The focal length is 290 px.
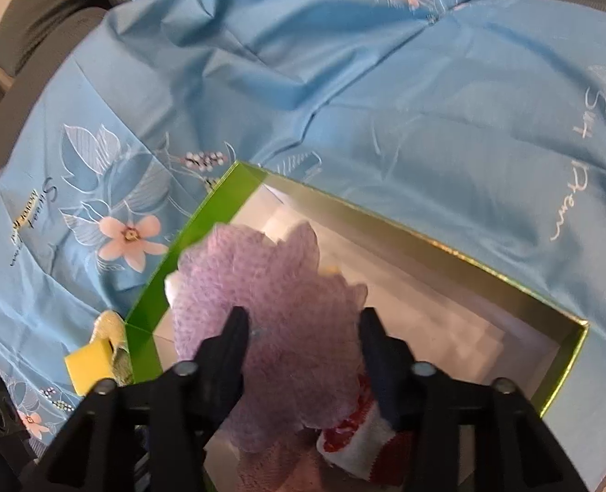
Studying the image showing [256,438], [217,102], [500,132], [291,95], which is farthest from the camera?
[291,95]

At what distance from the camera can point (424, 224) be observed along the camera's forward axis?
0.689 ft

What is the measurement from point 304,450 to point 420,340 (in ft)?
0.320

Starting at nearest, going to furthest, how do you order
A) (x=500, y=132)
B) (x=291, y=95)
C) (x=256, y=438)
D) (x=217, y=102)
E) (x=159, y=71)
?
1. (x=256, y=438)
2. (x=500, y=132)
3. (x=159, y=71)
4. (x=217, y=102)
5. (x=291, y=95)

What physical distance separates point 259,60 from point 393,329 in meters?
0.364

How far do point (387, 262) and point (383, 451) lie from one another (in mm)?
123

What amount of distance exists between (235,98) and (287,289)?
316 mm

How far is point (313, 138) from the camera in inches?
14.10

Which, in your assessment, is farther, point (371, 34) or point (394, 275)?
point (371, 34)

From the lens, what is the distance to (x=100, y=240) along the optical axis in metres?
0.288

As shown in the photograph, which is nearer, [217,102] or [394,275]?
[394,275]

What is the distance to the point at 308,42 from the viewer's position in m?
0.328

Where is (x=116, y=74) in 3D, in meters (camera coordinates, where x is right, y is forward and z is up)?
(-0.221, 0.235, 0.201)

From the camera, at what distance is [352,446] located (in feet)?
0.366

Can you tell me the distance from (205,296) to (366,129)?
0.249 meters

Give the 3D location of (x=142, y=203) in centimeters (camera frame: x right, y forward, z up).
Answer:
(-19.1, 29.7, 5.0)

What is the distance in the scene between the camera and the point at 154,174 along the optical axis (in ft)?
0.961

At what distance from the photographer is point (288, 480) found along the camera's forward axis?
0.425ft

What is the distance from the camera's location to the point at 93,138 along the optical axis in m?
0.255

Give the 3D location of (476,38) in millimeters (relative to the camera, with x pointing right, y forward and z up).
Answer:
(232, 249, 277)

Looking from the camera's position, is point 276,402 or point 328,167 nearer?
point 276,402

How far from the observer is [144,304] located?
241 mm

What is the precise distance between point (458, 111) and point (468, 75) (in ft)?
0.221
